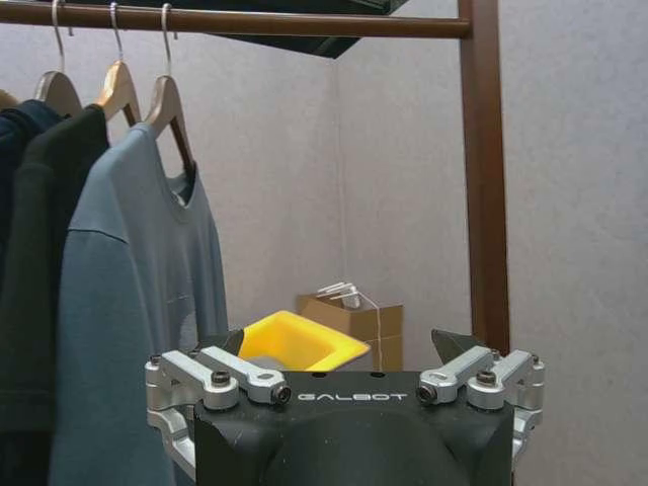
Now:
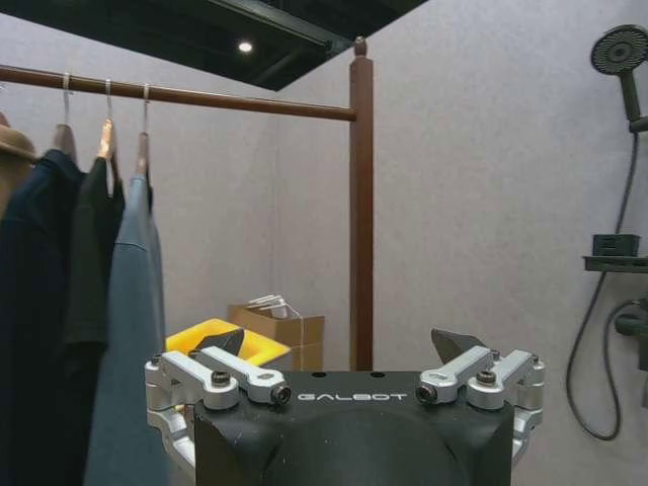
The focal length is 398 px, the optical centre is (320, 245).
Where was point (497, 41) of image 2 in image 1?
out of view
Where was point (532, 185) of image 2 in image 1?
out of view
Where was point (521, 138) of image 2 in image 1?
out of view
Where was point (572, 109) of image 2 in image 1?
out of view
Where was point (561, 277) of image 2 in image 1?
out of view
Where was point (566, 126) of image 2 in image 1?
out of view
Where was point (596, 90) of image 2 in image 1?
out of view
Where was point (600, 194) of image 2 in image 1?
out of view
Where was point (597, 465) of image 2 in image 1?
out of view
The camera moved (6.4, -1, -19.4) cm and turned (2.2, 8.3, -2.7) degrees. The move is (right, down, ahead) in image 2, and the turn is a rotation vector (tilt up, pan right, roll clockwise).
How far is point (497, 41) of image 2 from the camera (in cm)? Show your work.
Match in image 1: out of view, so can't triangulate
Estimated depth ~ 120.1 cm
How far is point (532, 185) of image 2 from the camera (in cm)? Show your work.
Match in image 1: out of view, so can't triangulate
Estimated depth ~ 112.5 cm
